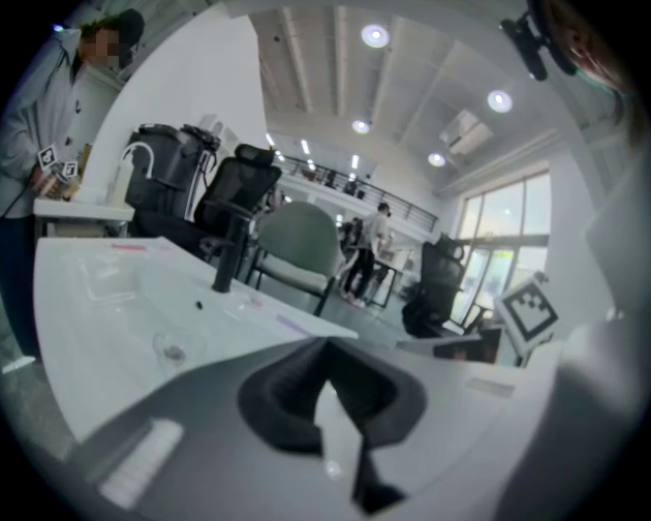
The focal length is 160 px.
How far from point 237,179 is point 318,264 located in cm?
83.4

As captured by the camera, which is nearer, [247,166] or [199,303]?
[199,303]

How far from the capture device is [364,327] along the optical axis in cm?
158.5

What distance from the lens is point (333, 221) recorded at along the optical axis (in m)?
0.625

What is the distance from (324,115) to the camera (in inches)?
185.70

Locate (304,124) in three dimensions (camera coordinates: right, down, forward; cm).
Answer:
(-82.0, -528.9, 487.7)

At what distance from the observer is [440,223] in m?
4.878

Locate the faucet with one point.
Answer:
(233, 259)

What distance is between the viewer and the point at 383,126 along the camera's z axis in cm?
470.1

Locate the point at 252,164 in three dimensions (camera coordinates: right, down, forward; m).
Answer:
(-0.513, -0.676, 0.937)

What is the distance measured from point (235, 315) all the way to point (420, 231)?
6236 millimetres

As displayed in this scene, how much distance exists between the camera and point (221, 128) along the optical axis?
167.3 cm

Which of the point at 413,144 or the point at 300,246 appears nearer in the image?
the point at 300,246

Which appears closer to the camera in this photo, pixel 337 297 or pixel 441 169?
pixel 337 297

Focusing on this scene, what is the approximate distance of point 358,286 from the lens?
2.286 m

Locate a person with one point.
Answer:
(33, 150)

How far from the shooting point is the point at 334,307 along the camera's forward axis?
1828mm

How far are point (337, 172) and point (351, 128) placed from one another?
6.102 feet

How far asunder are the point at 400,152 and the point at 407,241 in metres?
3.482
